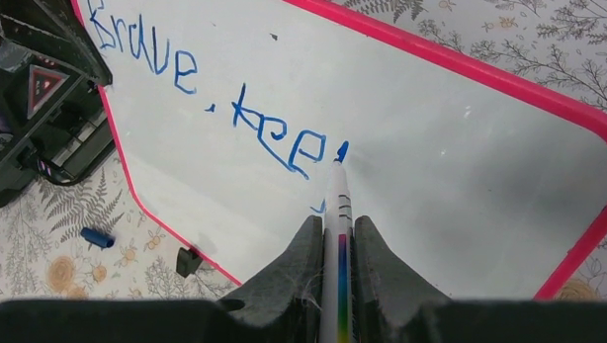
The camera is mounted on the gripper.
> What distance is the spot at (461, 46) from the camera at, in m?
0.392 m.
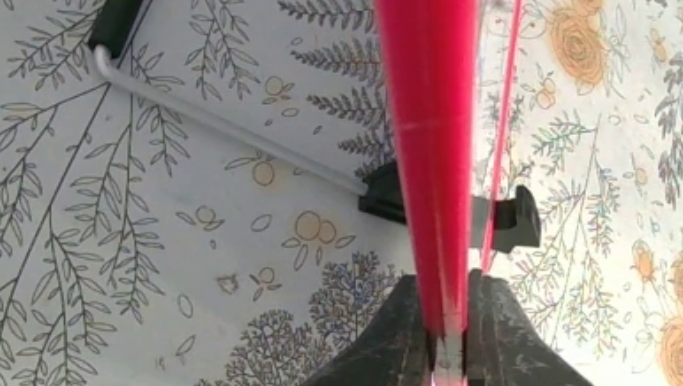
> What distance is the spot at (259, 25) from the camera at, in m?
0.285 m.
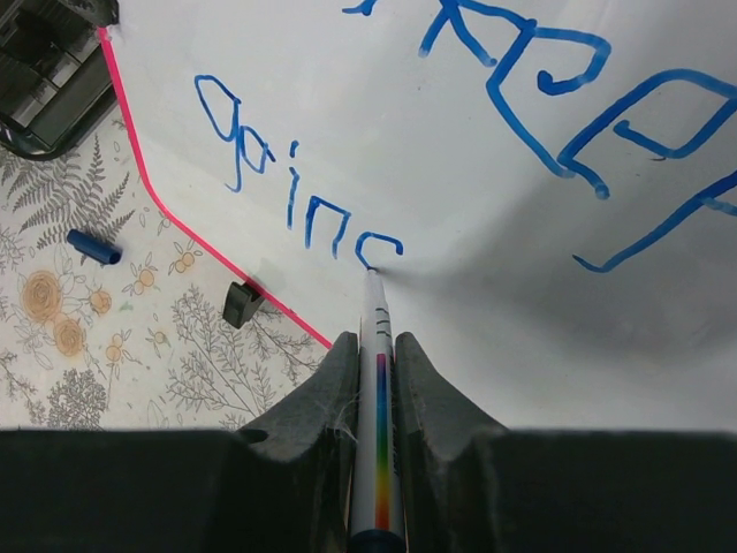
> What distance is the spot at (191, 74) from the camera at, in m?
0.197 m.
